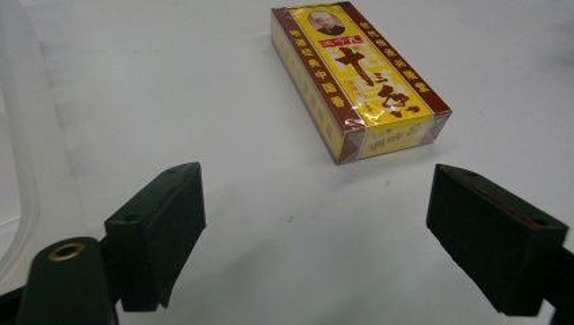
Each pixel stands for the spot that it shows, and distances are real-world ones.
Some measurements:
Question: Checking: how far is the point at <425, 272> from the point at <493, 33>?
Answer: 22.4 cm

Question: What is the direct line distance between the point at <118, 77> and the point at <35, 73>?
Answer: 4.1 cm

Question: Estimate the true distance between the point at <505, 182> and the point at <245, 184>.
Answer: 12.9 cm

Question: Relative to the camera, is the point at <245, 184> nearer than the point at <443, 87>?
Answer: yes

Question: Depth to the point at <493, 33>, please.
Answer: 23.7 cm

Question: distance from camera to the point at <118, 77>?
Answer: 17.9 cm

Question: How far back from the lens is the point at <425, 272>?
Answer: 11.6 cm

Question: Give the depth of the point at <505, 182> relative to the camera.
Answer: 14.5 cm

